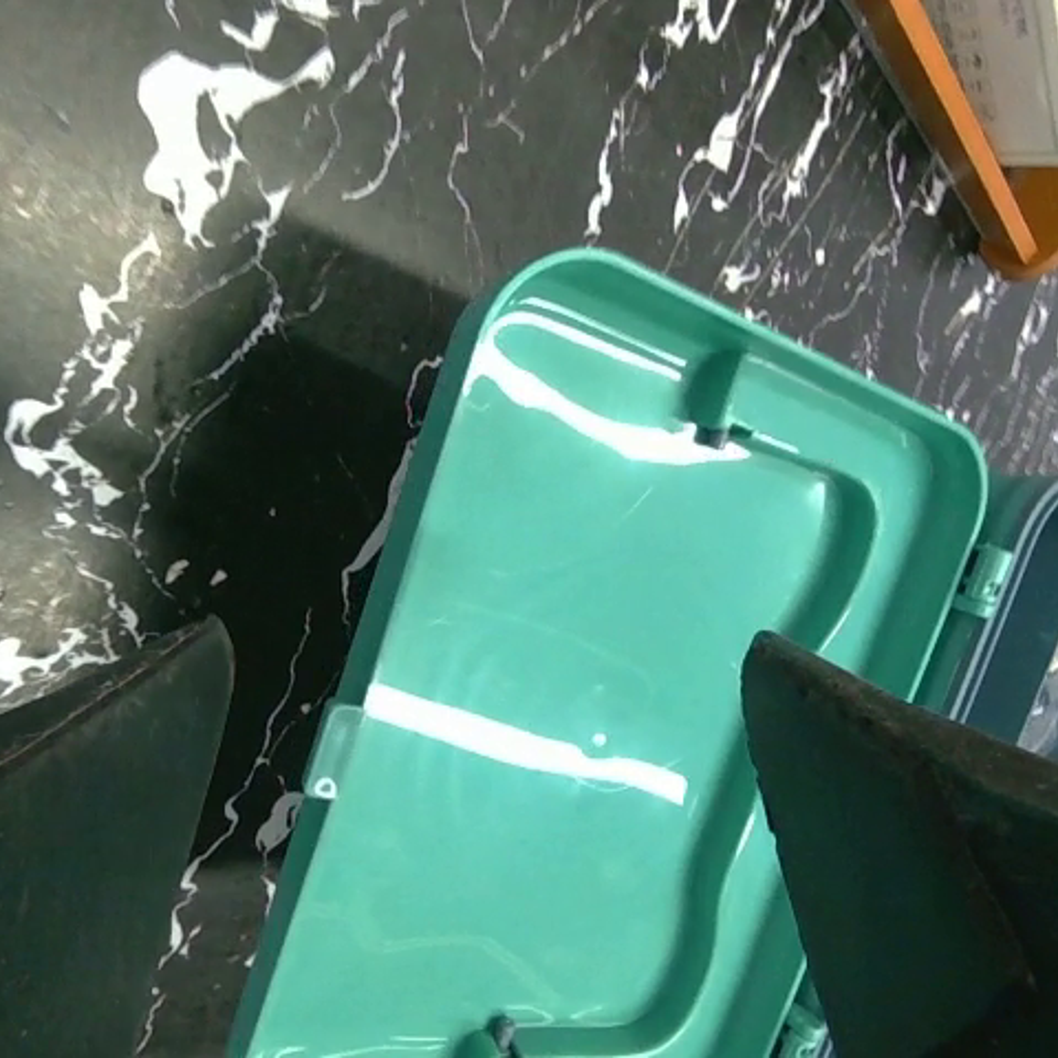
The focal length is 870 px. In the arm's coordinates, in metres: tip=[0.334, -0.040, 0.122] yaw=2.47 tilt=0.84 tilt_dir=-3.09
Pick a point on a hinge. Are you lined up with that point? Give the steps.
Hinge: pixel (988, 563)
Where the gripper would land if lowered straight down: (393, 593)
Offset right in the picture ≈ 0.154 m
Offset up in the picture ≈ -0.017 m (measured parallel to the ground, though from here the point appears above the landing spot)
Picture right, in the arm's axes = (cos(yaw), sin(yaw)) = (cos(2.47), sin(2.47)) = (-0.783, 0.622)
Picture up, in the arm's axes = (-sin(yaw), cos(yaw)) = (-0.622, -0.783)
Move = offset right * picture right + offset up * picture up = 0.154 * (-0.783, 0.622) + (-0.017) * (-0.622, -0.783) = (-0.110, 0.109) m
Target = tip + move = (0.334, -0.040) + (-0.110, 0.109) = (0.224, 0.069) m
Distance to move = sqrt((-0.110)^2 + 0.109^2) = 0.155 m
Lined up (within 0.02 m)? 0.155 >= 0.02, so no
